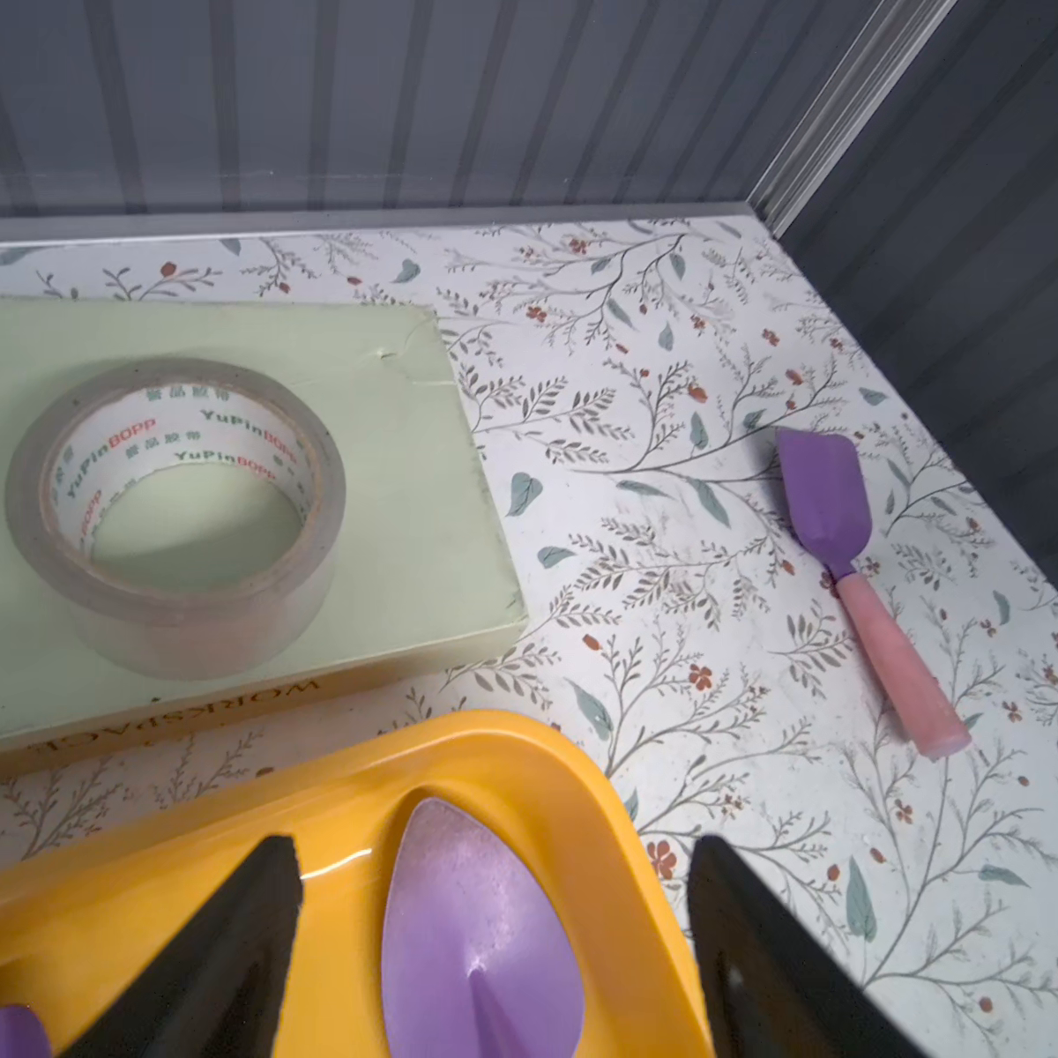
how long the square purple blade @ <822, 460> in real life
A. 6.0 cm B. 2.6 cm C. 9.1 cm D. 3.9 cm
C
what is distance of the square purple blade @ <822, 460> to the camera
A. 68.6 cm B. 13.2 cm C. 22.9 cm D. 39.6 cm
D
